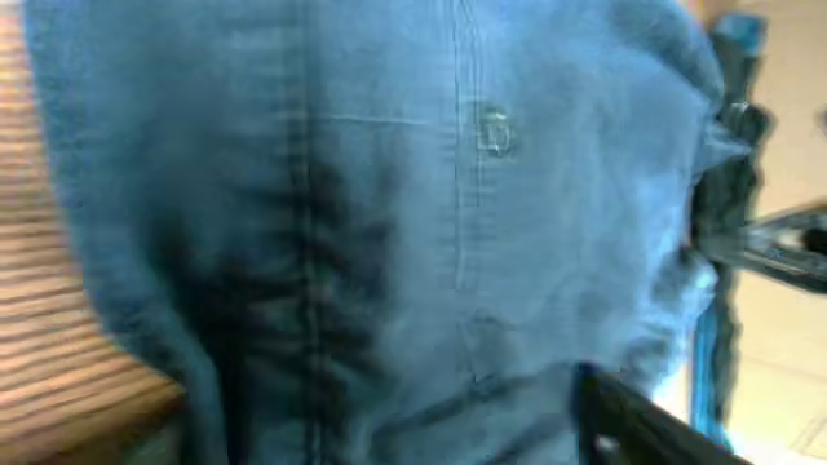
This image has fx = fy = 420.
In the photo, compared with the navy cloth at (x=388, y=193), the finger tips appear lower.
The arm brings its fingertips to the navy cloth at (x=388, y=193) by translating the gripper 6 mm to the left, 32 mm up and 35 mm forward.
